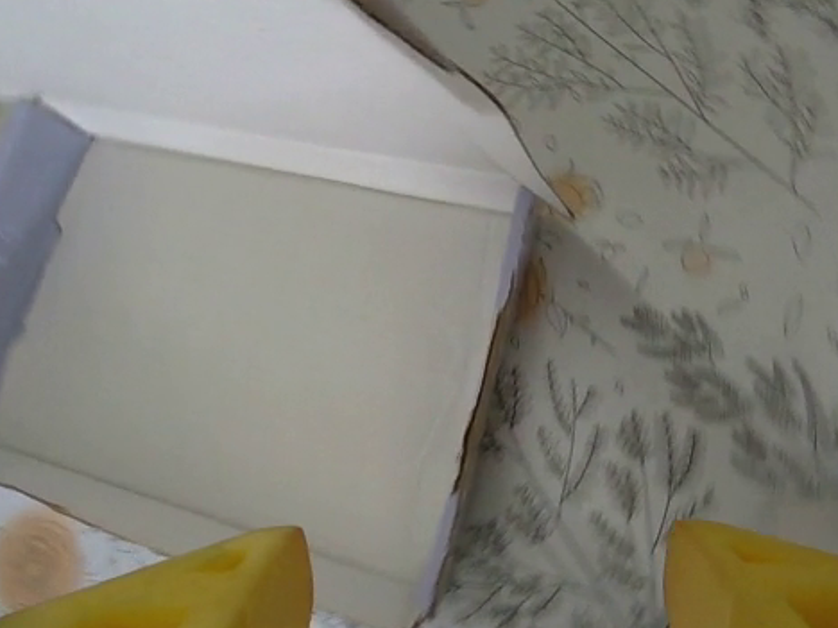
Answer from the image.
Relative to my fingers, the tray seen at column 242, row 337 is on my left.
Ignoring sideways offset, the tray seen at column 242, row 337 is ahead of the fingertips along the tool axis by 16 cm.
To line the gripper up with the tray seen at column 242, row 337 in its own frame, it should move 9 cm left and 5 cm down.
